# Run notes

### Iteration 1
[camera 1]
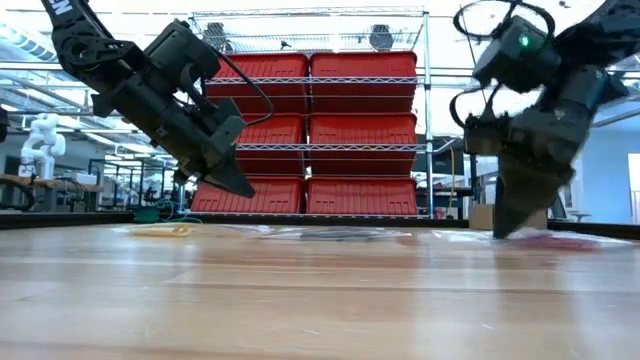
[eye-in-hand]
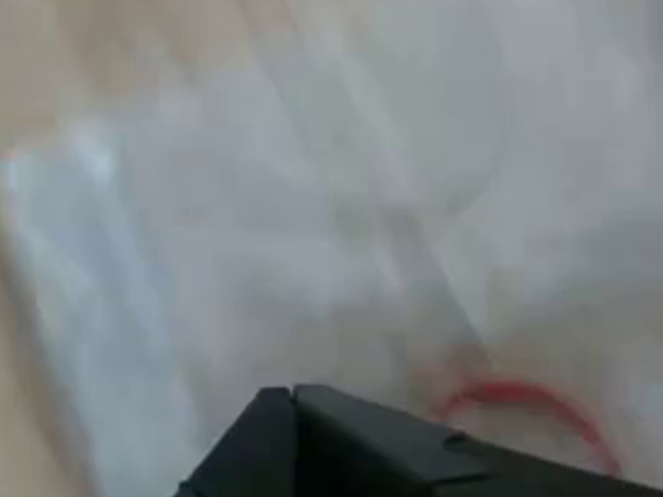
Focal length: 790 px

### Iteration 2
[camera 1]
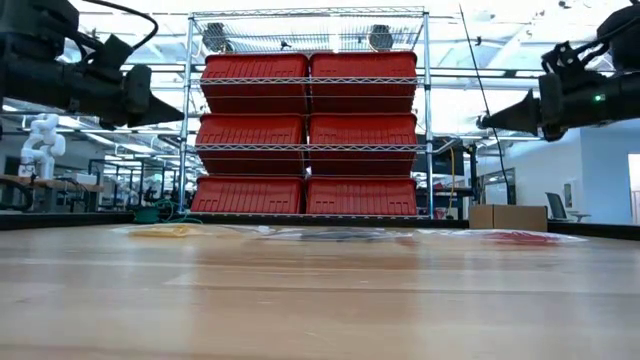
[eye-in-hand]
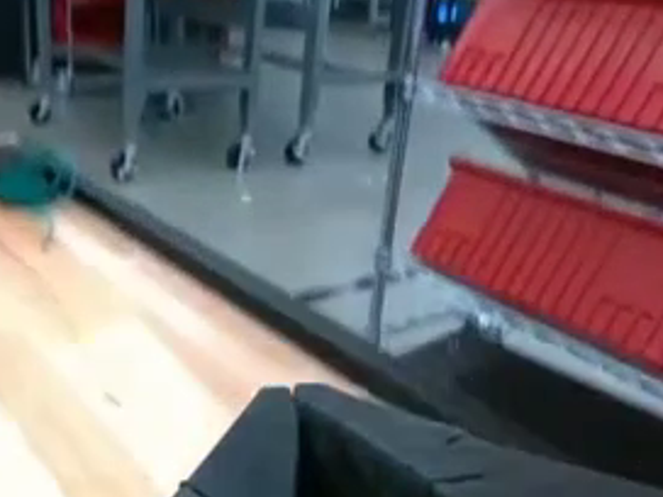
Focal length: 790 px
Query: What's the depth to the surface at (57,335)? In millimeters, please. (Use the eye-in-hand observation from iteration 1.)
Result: 129 mm
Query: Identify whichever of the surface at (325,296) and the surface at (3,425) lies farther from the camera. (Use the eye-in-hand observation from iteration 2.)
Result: the surface at (325,296)
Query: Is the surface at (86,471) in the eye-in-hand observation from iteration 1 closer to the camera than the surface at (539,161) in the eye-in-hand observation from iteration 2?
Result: yes
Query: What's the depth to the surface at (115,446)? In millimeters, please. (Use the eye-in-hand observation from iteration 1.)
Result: 124 mm
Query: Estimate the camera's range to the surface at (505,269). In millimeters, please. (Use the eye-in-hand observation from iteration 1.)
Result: 119 mm
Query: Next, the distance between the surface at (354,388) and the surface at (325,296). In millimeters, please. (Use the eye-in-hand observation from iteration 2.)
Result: 1943 mm
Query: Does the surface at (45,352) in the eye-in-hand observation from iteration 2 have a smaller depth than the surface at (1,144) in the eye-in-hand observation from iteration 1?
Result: no
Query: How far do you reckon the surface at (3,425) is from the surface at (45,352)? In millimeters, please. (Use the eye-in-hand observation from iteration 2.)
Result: 78 mm
